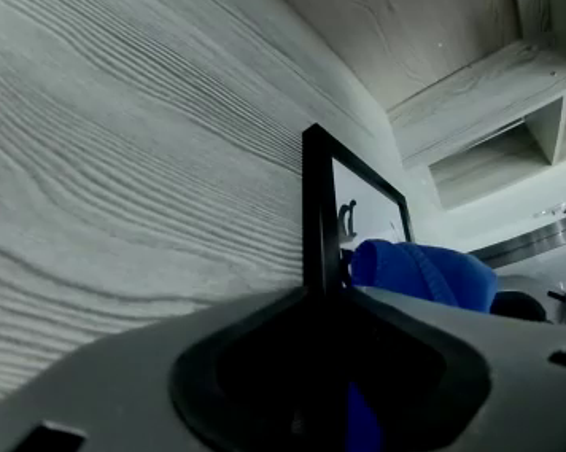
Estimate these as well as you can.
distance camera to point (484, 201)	46 cm
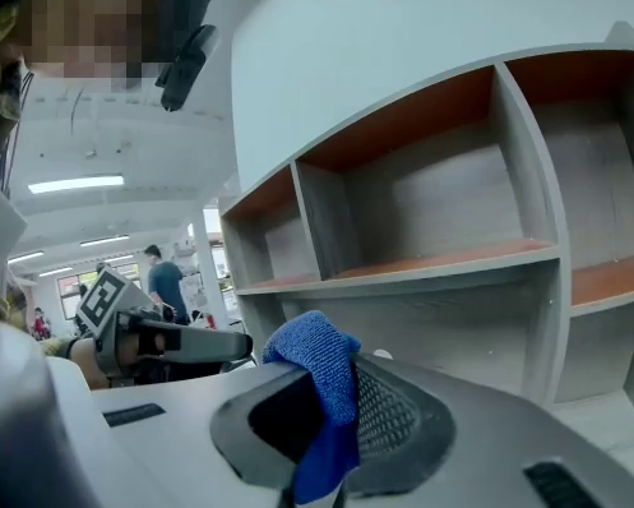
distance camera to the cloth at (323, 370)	9 cm
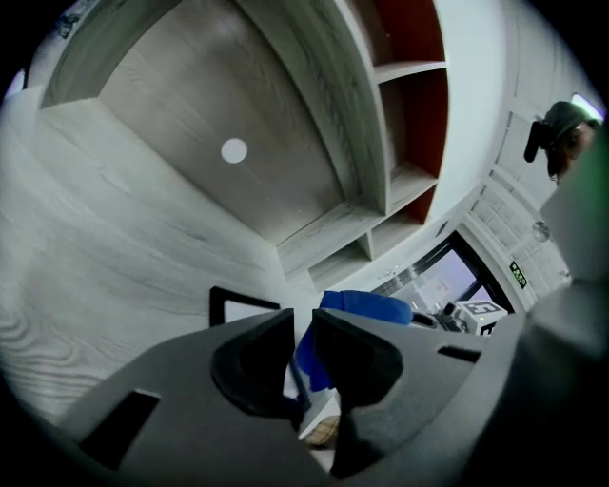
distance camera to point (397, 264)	158 cm
